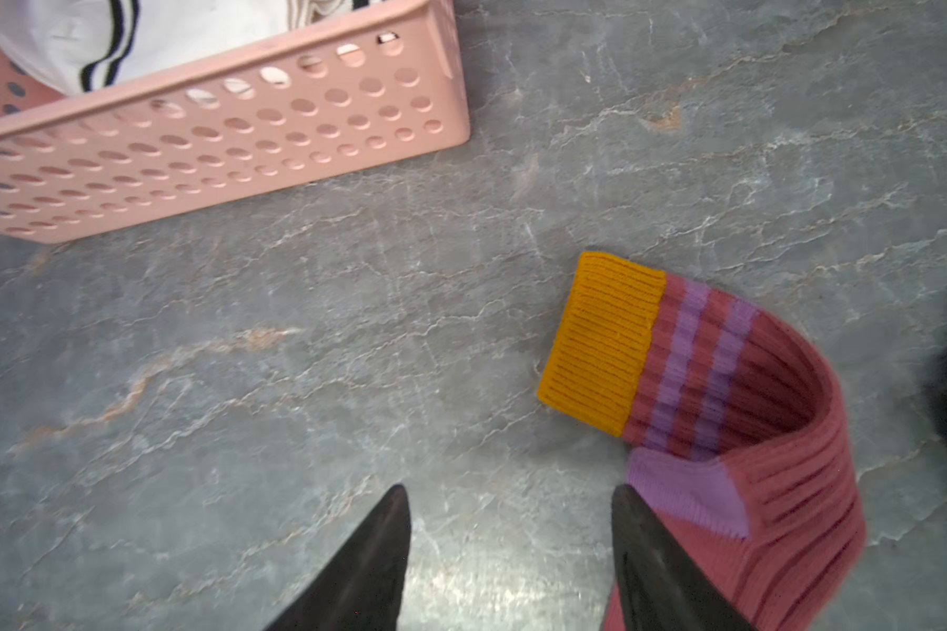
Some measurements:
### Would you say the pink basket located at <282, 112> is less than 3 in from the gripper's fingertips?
nope

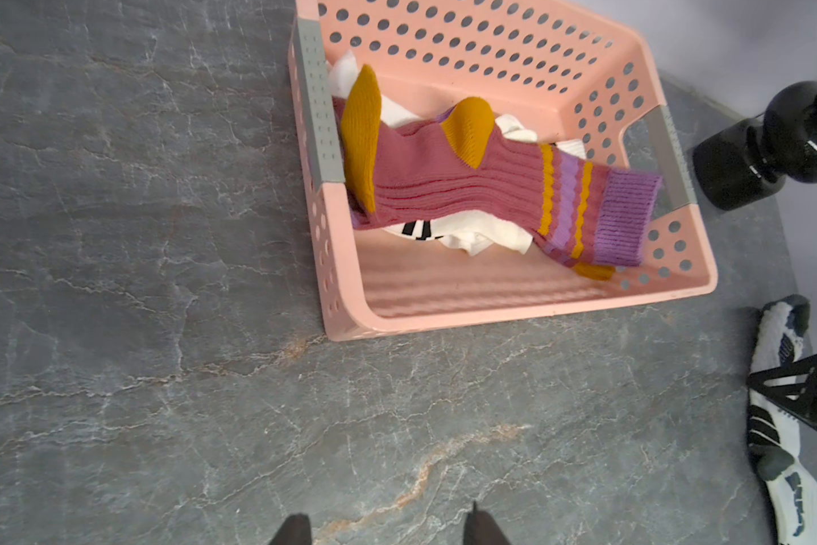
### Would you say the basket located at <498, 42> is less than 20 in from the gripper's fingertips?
yep

